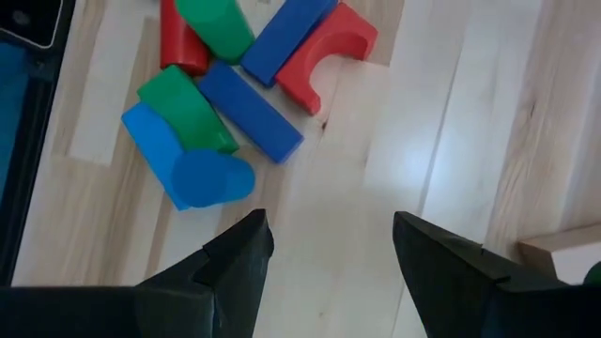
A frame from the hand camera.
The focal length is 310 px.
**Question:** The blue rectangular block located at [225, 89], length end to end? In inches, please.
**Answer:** 3.0 inches

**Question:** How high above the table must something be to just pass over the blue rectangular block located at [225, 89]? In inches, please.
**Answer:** 0.6 inches

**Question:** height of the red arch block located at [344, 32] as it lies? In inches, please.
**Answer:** 1.2 inches

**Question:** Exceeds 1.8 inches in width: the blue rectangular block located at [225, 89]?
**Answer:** no

